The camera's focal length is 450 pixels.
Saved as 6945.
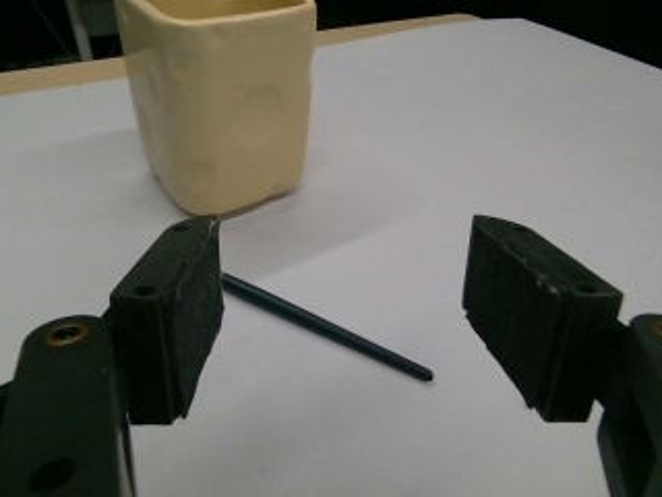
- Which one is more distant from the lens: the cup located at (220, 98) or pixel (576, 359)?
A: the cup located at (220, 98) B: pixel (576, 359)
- A
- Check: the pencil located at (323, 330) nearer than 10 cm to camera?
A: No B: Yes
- A
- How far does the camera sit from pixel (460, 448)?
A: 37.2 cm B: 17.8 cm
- B
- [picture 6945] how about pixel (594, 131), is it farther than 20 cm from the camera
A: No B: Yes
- B
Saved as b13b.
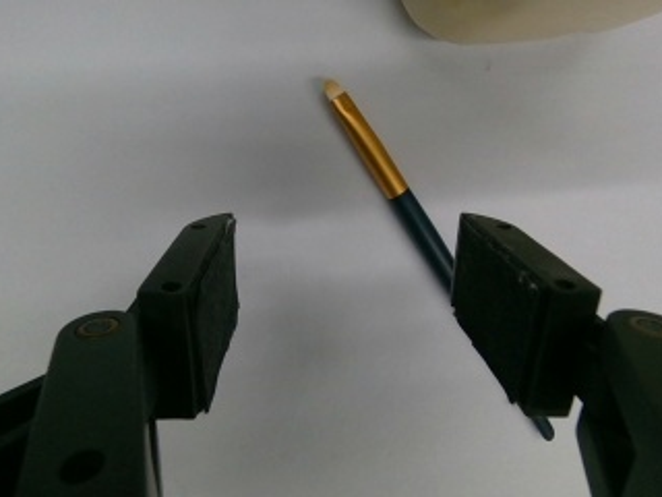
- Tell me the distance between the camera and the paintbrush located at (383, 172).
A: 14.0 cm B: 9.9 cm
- A
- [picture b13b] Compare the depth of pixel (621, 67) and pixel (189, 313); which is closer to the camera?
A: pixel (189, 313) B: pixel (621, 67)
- A
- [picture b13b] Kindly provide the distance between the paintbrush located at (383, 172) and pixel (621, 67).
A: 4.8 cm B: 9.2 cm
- B
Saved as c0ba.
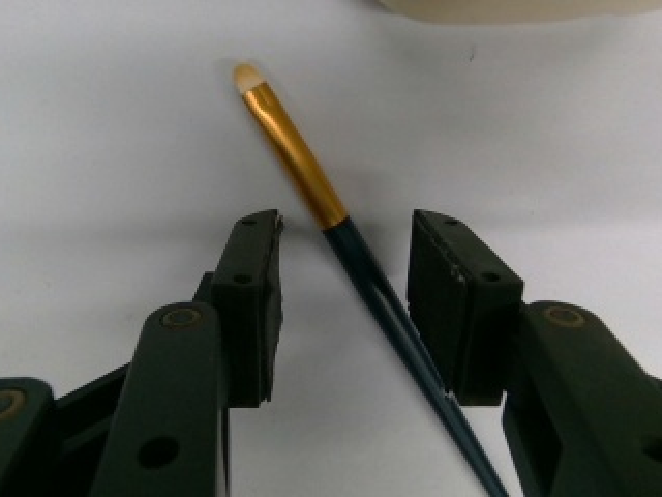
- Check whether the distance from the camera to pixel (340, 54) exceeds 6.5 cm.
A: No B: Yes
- B
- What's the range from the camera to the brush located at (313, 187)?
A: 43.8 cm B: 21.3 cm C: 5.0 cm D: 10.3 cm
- D
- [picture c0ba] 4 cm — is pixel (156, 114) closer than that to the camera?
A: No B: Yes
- A
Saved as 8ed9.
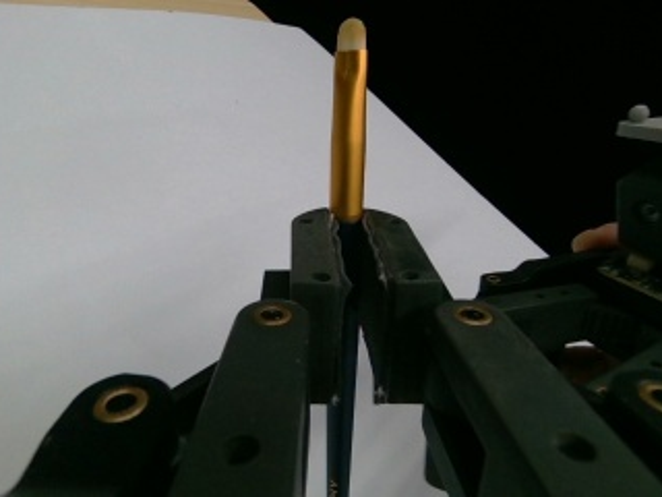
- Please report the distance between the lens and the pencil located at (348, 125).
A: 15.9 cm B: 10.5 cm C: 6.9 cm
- B
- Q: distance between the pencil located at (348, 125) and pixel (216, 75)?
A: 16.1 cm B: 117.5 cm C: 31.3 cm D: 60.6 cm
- C
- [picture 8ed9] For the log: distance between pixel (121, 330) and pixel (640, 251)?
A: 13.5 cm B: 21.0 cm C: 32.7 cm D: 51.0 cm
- B
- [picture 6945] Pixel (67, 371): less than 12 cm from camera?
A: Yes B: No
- A
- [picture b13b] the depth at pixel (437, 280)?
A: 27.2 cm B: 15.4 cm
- B
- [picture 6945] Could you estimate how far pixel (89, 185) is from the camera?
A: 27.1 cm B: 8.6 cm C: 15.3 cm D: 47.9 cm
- A
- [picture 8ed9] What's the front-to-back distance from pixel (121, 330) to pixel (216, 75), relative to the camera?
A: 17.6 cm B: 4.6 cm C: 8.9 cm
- A
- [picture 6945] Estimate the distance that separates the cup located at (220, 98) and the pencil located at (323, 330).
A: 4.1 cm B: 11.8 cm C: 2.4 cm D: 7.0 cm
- B
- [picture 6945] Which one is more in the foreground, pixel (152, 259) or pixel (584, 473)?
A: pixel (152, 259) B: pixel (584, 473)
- A
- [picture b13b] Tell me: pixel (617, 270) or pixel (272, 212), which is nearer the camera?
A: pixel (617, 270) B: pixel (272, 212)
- B
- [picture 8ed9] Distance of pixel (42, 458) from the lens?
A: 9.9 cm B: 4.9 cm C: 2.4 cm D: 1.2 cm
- B
